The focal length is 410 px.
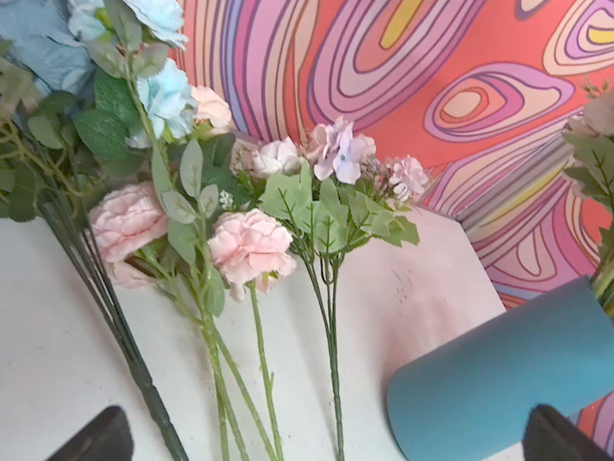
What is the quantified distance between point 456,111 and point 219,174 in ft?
1.473

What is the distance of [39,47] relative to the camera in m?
0.260

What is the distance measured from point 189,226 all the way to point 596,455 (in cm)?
26.6

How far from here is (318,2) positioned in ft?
1.453

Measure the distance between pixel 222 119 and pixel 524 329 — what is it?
32.1 centimetres

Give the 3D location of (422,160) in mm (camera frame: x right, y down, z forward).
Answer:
(206, -117, 700)

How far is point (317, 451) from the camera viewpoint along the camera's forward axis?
1.114 feet

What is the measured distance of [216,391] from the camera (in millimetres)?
312

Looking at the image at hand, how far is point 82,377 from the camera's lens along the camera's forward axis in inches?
10.42

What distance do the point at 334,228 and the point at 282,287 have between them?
8.1cm

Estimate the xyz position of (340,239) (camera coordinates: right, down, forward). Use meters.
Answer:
(0.032, 0.007, 0.382)

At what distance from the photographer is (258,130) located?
1.830ft

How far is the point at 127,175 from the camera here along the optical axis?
1.009ft

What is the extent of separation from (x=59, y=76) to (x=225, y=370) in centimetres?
23.1

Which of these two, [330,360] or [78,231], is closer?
[78,231]

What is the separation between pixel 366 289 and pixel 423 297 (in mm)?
121

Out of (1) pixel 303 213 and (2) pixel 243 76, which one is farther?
(2) pixel 243 76

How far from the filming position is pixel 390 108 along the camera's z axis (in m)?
0.591

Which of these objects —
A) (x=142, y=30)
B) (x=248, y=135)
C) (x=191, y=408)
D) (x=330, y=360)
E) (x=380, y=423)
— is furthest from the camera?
(x=248, y=135)

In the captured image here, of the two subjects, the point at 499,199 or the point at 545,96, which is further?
the point at 499,199

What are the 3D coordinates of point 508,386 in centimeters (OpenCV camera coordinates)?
(16.1, 11.5, 32.3)

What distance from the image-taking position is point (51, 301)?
10.91 inches

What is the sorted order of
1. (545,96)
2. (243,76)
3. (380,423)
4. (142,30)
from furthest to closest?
(545,96) → (243,76) → (380,423) → (142,30)
